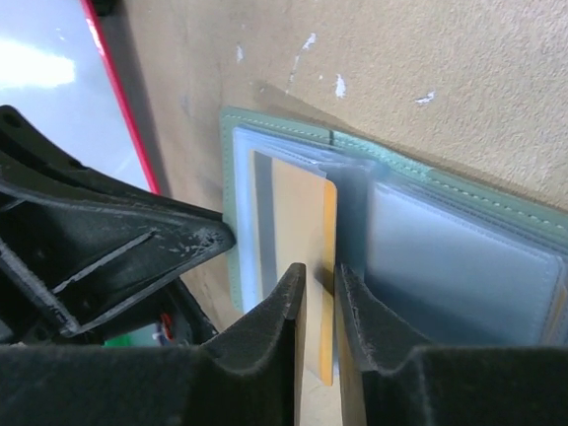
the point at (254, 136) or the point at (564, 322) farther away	the point at (254, 136)
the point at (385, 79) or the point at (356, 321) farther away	the point at (385, 79)
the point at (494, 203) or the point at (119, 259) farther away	the point at (119, 259)
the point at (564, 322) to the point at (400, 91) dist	7.5 centimetres
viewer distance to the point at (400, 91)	12.2 centimetres
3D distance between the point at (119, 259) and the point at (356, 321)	14.5 centimetres
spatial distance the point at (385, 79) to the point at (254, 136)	5.9 centimetres
